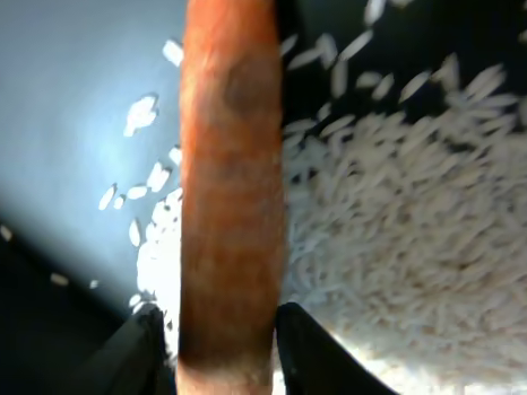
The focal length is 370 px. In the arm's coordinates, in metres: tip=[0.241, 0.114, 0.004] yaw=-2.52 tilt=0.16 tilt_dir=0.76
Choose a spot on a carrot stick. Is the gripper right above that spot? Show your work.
Carrot stick: pixel (230, 192)
Going straight down, the gripper lands at: (212, 322)
Gap right in the picture ≈ 0.004 m
Gap up in the picture ≈ 0.040 m
Picture right, in the arm's axes = (cos(yaw), sin(yaw)) = (cos(-2.52), sin(-2.52)) = (-0.813, -0.582)
Picture up, in the arm's axes = (-sin(yaw), cos(yaw)) = (0.582, -0.813)
Move = gap right × picture right + gap up × picture up = 0.004 × (-0.813, -0.582) + 0.040 × (0.582, -0.813) = (0.020, -0.035) m
Goal = tip + move = (0.241, 0.114) + (0.020, -0.035) = (0.261, 0.079) m
Distance to move = √(0.020² + (-0.035)²) = 0.040 m
Lined up (within 0.02 m)? 0.040 ≥ 0.02, so no
